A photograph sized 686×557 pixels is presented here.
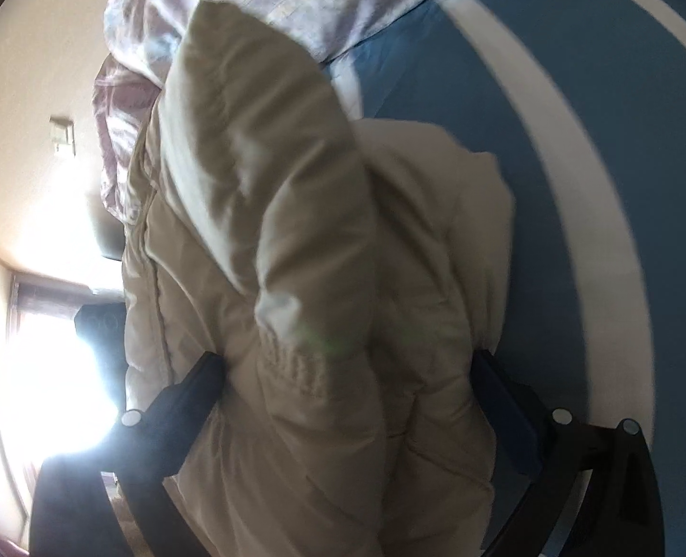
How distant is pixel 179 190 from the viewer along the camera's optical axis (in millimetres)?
93

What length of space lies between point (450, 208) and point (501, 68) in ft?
0.345

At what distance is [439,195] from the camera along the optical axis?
97 mm

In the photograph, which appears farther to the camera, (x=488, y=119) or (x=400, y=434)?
(x=488, y=119)

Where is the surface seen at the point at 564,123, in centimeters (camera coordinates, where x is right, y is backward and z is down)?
(9.9, -8.9, -6.9)

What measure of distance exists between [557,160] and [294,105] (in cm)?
10.8

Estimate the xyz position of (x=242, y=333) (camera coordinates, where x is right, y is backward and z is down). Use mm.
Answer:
(-37, -101, 20)

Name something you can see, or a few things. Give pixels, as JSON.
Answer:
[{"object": "bright window", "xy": [38, 345]}]

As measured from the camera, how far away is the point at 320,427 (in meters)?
0.079

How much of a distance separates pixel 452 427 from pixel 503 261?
0.065 metres

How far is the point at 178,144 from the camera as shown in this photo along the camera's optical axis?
0.080 meters

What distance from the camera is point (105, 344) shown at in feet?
0.817

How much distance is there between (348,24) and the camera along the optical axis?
0.621 ft

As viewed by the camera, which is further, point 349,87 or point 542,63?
point 349,87

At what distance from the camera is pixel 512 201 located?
0.104m

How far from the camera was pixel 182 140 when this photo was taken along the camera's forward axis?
2.97 inches

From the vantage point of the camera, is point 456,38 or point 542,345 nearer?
point 542,345

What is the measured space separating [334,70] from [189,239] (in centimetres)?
25.0
